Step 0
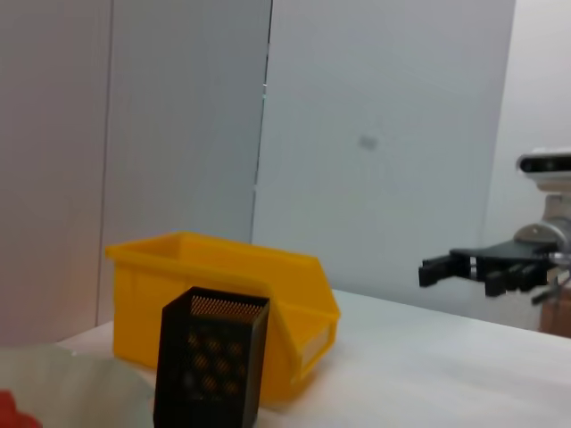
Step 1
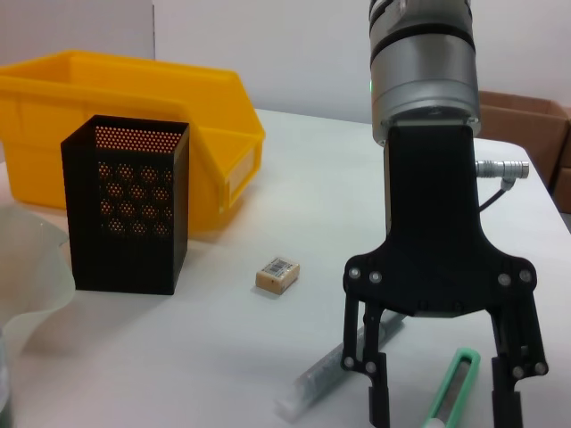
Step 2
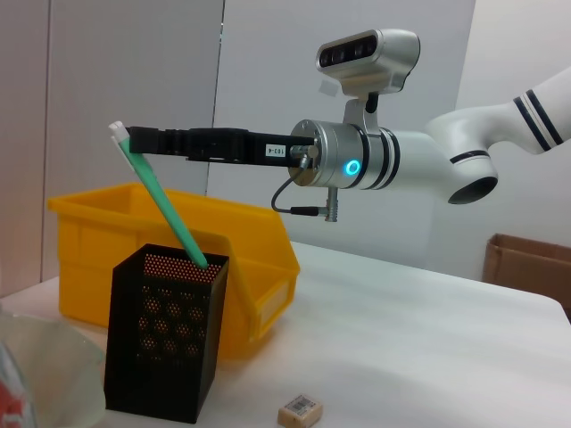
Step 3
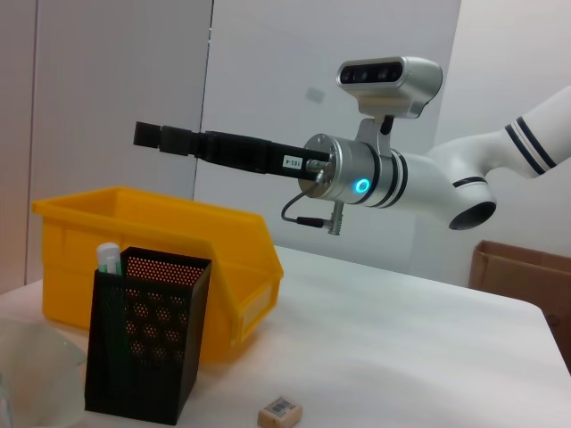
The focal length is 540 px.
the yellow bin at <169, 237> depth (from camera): 0.47 meters.
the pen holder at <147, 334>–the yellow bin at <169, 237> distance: 0.10 meters.
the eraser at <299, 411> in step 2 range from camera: 0.41 meters.
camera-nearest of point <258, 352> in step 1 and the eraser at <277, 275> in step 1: Point <258, 352> in step 1.
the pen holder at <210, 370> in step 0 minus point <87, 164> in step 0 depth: -0.20 meters.
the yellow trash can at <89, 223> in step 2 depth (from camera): 0.50 meters.
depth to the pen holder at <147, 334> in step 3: 0.39 meters.
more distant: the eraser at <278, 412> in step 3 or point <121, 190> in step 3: Point <121, 190> in step 3.
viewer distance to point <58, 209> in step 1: 0.51 meters.
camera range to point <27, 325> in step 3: 0.41 meters.
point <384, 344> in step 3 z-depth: 0.60 meters.
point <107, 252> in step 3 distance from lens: 0.39 meters.
